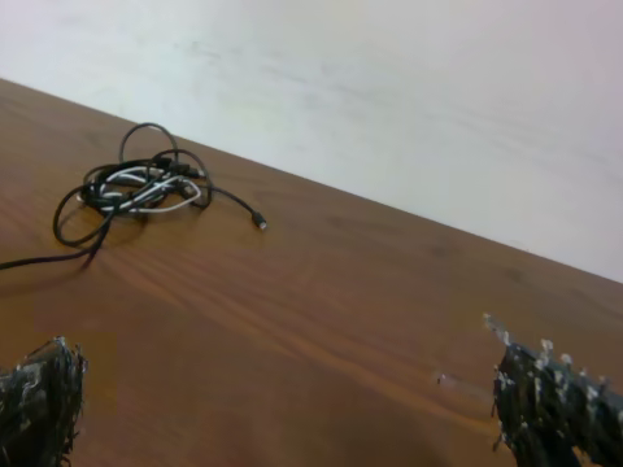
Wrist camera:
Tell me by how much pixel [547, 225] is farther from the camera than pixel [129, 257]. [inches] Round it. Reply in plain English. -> Seen from the camera, pixel [547, 225] lies further off than pixel [129, 257] by about 7 in.
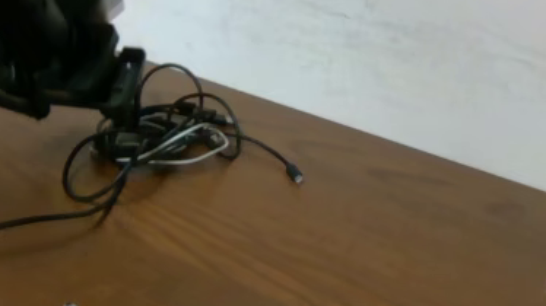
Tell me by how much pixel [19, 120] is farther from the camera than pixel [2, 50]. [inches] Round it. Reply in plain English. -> Seen from the camera, pixel [19, 120] lies further off than pixel [2, 50] by about 7 in.
